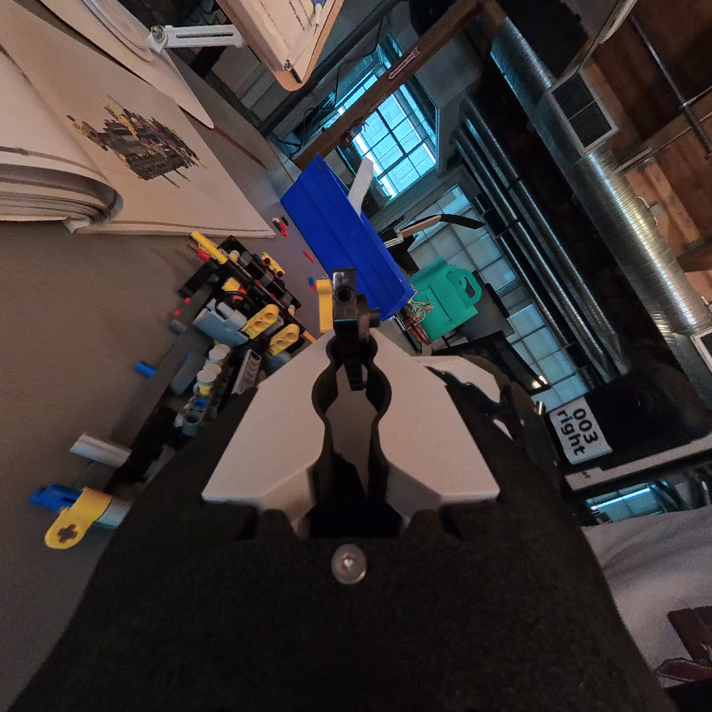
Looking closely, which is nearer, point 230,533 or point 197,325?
point 230,533

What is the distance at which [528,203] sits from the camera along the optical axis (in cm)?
493.8

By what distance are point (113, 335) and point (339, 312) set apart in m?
0.125

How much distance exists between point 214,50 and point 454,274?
192.7 centimetres

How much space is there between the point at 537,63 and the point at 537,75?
10.0cm

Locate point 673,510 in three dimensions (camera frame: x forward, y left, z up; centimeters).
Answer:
(470.4, -499.6, -242.6)

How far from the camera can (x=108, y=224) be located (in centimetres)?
17.6

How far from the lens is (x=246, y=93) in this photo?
161.71 inches

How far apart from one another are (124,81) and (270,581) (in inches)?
17.30

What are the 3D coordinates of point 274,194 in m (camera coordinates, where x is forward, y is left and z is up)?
(0.528, 0.144, 0.285)

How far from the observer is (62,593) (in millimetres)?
91

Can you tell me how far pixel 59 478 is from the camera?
0.103 m

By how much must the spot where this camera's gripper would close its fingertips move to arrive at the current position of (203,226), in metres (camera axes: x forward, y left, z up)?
(0.113, 0.136, 0.100)

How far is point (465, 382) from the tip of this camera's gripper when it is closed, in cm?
7.5

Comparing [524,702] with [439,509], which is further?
[439,509]

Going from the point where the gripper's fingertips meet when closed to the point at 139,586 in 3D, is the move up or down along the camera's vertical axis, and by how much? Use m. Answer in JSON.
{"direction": "down", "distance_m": 0.053}

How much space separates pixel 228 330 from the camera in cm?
16.3

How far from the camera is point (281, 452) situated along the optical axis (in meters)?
0.073

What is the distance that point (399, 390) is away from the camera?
94 mm

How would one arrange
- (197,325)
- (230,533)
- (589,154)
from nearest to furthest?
(230,533) → (197,325) → (589,154)

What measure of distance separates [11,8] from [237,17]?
0.202 m

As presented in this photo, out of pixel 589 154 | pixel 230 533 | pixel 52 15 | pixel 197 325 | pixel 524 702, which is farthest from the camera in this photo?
pixel 589 154

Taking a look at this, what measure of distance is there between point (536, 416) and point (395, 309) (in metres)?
0.477

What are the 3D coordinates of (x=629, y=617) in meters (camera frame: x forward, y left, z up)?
(0.232, -0.213, -0.203)

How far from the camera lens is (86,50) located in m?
0.258

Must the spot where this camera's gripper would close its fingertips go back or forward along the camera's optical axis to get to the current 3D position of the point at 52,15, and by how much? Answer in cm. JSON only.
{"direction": "forward", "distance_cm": 9.9}

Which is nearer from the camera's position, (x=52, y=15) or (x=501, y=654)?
(x=501, y=654)
